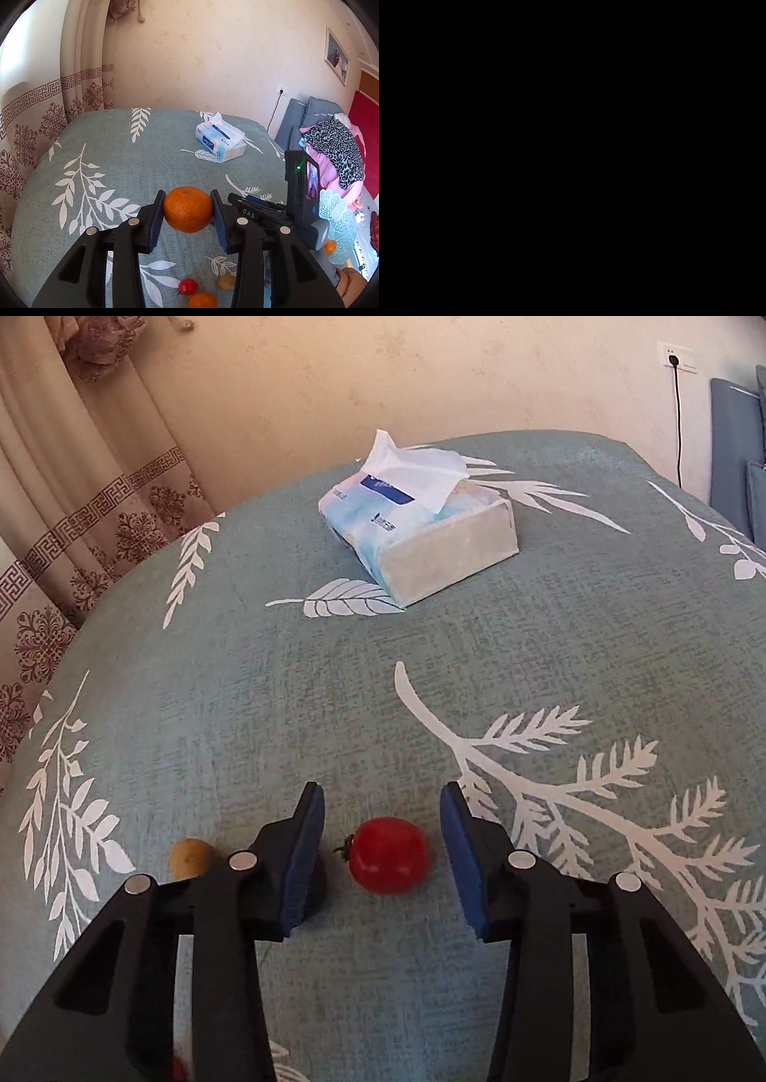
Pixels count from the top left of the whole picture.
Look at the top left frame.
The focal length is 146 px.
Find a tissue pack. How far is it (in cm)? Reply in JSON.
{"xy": [220, 140], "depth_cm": 36.7}
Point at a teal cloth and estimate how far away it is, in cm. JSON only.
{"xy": [113, 166], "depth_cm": 29.7}
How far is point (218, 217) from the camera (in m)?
0.090
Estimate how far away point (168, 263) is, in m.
0.174
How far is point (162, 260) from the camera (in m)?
0.177
